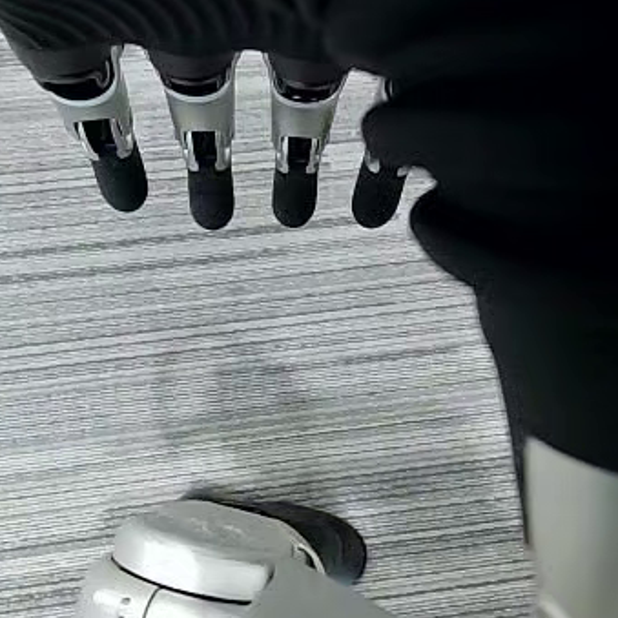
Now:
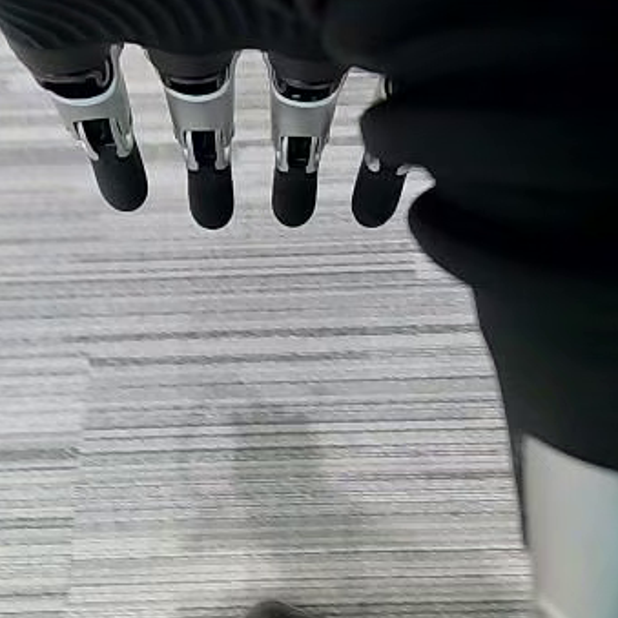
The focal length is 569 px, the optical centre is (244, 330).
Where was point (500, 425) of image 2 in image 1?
[408, 308]
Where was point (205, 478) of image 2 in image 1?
[125, 385]
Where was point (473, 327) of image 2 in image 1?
hidden
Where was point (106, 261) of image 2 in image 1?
[0, 174]
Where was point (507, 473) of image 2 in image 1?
[415, 351]
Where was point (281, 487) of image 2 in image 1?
[200, 386]
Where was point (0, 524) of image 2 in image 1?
out of view
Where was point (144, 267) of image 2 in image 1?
[42, 177]
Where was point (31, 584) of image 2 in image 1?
out of view
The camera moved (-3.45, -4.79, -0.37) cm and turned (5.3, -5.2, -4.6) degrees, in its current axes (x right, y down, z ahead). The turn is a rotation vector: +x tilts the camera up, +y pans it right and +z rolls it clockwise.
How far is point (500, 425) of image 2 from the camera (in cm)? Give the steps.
Same point in image 1: (408, 308)
Lens distortion: small
Corrected for the turn = (408, 308) rotated by (-5.3, 5.2, 4.6) degrees = (465, 377)
Parallax in y = 377 - 425 = -48 px
Pixels from centre = 377 - 330 = 47 px
Depth = (focal length * move down - pixels from centre * move ahead) / parallax = (569 * (-4.79) - 47 * (-0.37)) / (-48) = (-2725.51 - (-17.39)) / (-48) = -2708.12 / (-48) = 56.4 cm
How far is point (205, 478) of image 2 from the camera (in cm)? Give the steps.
Same point in image 1: (125, 385)
Lens distortion: small
Corrected for the turn = (125, 385) rotated by (-5.3, 5.2, 4.6) degrees = (171, 430)
Parallax in y = 430 - 478 = -48 px
Pixels from centre = 430 - 330 = 100 px
Depth = (focal length * move down - pixels from centre * move ahead) / parallax = (569 * (-4.79) - 100 * (-0.37)) / (-48) = (-2725.51 - (-37)) / (-48) = -2688.51 / (-48) = 56.0 cm
